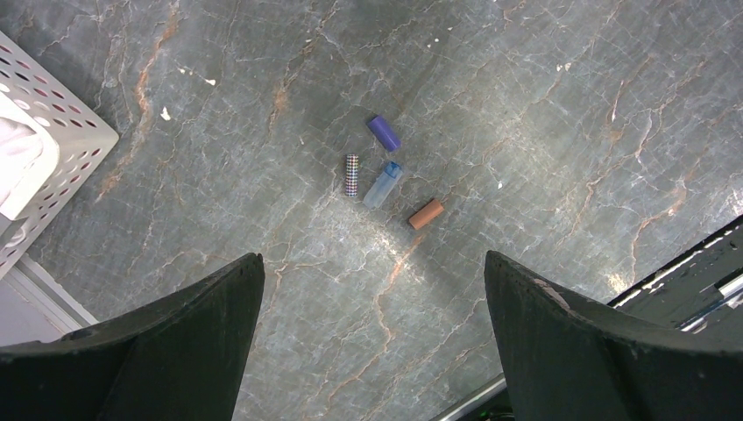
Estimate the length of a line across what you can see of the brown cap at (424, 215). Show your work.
Physical size ≈ 3.0 cm
Edge pixels: (413, 225), (440, 203)
Size in pixels = √((440 − 413)² + (225 − 203)²) = 35 px
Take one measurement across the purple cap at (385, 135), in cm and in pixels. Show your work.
Physical size ≈ 3.0 cm
Edge pixels: (373, 119), (395, 148)
Size in pixels = √((395 − 373)² + (148 − 119)²) = 36 px
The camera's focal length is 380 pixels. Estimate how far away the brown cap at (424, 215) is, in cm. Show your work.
Distance = focal length × physical size ÷ size in pixels = 380 × 3.0 ÷ 35 = 32.6 cm
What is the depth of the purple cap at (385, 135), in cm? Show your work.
Distance = focal length × physical size ÷ size in pixels = 380 × 3.0 ÷ 36 = 31.7 cm
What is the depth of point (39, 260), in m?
0.337
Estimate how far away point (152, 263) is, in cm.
34.0
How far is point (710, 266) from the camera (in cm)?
35.5
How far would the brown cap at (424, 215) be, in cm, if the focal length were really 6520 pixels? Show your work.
Distance = focal length × physical size ÷ size in pixels = 6520 × 3.0 ÷ 35 = 558.9 cm
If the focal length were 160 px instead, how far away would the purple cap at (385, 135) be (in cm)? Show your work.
Distance = focal length × physical size ÷ size in pixels = 160 × 3.0 ÷ 36 = 13.3 cm
